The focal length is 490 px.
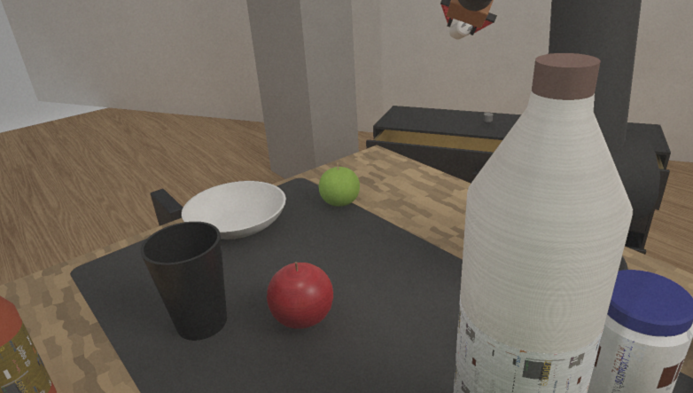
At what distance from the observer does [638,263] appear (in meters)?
0.59

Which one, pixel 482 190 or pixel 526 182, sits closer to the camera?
pixel 526 182

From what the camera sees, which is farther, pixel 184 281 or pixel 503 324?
pixel 184 281

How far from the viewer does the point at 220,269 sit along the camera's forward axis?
505 mm

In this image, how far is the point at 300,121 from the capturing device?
2.55 m

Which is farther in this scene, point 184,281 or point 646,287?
point 184,281

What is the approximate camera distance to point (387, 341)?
1.662 ft

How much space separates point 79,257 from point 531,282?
2.052ft

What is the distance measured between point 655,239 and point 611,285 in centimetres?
227.3

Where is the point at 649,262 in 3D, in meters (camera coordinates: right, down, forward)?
(0.367, 0.079, 0.596)

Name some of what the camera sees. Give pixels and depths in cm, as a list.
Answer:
- cup (190, 279): 47.6 cm
- bowl (237, 208): 76.2 cm
- plug (460, 30): 84.6 cm
- jar (642, 343): 35.9 cm

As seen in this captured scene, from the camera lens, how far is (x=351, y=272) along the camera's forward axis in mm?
611

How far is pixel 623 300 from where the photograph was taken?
372mm

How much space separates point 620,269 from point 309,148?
2129mm

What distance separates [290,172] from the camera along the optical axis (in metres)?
2.85

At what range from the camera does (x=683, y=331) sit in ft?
1.17

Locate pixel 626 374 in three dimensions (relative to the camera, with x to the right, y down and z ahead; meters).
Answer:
(0.215, 0.137, 0.377)

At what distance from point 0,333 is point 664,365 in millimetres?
521
